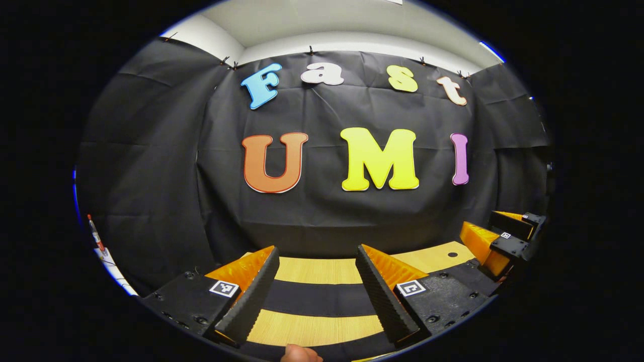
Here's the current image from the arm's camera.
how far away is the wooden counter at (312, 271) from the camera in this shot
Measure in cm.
The camera is 42.7 cm from the wooden counter at (312, 271).
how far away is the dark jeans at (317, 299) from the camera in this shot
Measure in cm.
The camera is 28.5 cm from the dark jeans at (317, 299).
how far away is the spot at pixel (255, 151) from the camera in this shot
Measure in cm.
The camera is 62.8 cm from the spot at pixel (255, 151).
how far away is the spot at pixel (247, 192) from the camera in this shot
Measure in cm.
The camera is 62.3 cm from the spot at pixel (247, 192).
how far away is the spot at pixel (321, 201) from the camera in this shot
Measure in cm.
The camera is 61.0 cm from the spot at pixel (321, 201).
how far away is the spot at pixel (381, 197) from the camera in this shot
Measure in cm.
The camera is 60.2 cm from the spot at pixel (381, 197).
